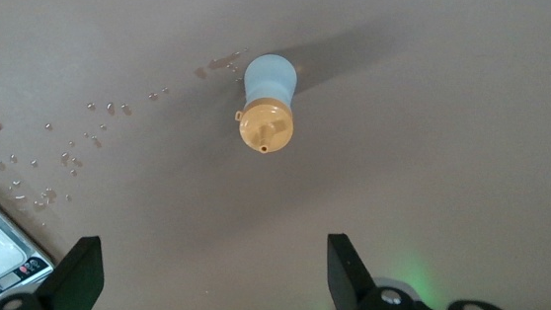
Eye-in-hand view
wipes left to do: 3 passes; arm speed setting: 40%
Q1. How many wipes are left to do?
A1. 3 passes

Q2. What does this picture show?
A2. A view past two black gripper fingers shows a light blue container with an orange-tan cap on a plain pale surface, with scattered droplets and part of a pale device at the left edge.

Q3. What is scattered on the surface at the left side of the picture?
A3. Small droplets of liquid are scattered on the surface there.

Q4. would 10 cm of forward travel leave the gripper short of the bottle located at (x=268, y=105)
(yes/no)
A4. yes

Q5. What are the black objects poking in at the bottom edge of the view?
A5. They are the fingers of the gripper.

